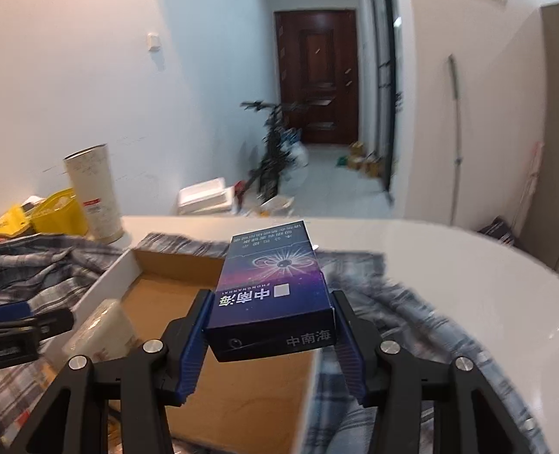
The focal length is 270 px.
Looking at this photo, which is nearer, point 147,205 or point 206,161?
point 147,205

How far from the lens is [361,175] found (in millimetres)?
2781

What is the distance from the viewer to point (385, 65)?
2.020 m

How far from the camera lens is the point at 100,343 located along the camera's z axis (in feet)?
0.560

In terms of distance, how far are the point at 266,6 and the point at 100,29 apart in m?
3.023

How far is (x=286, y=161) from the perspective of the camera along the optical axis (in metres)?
2.488

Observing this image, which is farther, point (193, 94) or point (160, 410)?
point (193, 94)

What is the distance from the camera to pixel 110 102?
0.805 metres

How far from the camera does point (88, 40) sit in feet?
1.955

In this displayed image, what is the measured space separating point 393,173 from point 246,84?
64.83 inches

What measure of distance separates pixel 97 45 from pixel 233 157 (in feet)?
5.089

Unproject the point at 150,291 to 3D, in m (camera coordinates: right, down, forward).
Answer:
(-0.154, 0.077, 0.285)

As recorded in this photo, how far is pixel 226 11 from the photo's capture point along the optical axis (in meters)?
1.614

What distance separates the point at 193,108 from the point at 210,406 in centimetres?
161.3

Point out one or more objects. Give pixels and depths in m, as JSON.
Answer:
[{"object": "packet", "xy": [104, 327], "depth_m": 0.180}, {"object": "round white table", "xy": [485, 284], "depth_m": 0.274}, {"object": "cardboard box", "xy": [256, 379], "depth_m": 0.195}, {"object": "dark blue carton", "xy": [273, 284], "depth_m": 0.108}]

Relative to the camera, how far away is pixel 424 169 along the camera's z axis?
1.225 m

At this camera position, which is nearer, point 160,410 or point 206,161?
point 160,410

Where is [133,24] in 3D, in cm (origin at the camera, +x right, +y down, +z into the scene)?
(-63.4, -89.8, 78.4)
